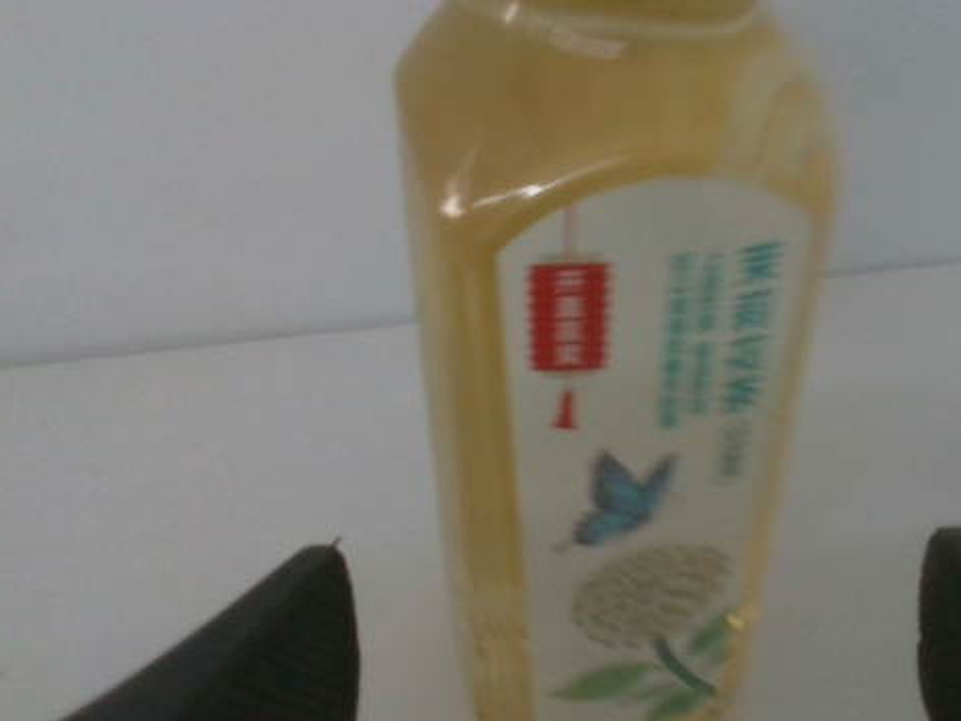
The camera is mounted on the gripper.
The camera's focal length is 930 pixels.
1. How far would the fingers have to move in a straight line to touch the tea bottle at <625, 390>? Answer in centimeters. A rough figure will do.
3 centimeters
